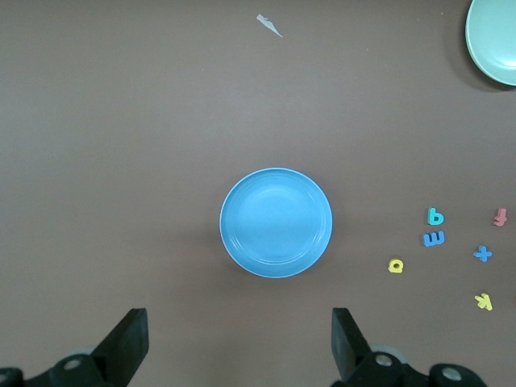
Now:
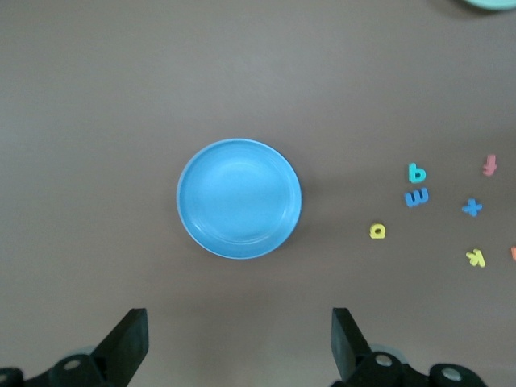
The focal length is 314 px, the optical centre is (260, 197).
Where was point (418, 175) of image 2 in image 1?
[436, 219]
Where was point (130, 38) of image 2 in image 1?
[199, 72]
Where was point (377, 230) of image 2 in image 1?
[396, 265]
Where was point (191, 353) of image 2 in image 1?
[207, 365]
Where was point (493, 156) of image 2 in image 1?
[503, 209]
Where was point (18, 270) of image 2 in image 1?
[58, 265]
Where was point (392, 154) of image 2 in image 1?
[415, 197]
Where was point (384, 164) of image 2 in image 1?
[408, 205]
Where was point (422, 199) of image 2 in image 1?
[438, 241]
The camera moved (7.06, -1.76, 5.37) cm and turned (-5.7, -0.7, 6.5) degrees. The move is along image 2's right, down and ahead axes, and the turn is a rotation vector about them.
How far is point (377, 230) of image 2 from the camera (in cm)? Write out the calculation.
Same point in image 1: (396, 265)
Lens distortion: small
With the camera's turn undone = (396, 265) rotated by (5.7, 0.7, -6.5) degrees = (404, 217)
Disparity in x = 404 - 377 = 27 px
Pixels from centre = 404 - 260 = 144 px
Depth = (focal length · move right - pixels from centre · move ahead) / disparity = (314 · 7.06 - 144 · 5.37) / 27 = (2216.84 - 773.28) / 27 = 1443.56 / 27 = 53.5 cm
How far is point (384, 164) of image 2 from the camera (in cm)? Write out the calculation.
Same point in image 1: (408, 205)
Lens distortion: small
With the camera's turn undone = (408, 205) rotated by (5.7, 0.7, -6.5) degrees = (412, 156)
Disparity in x = 412 - 384 = 28 px
Pixels from centre = 412 - 260 = 152 px
Depth = (focal length · move right - pixels from centre · move ahead) / disparity = (314 · 7.06 - 152 · 5.37) / 28 = (2216.84 - 816.24) / 28 = 1400.6 / 28 = 50.0 cm
